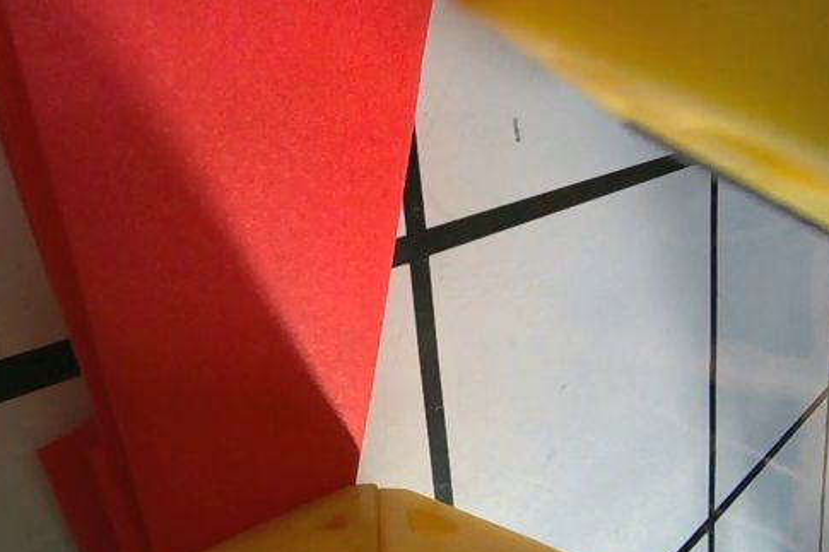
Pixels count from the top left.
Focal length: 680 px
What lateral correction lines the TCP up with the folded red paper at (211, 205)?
Left 1.6 cm.

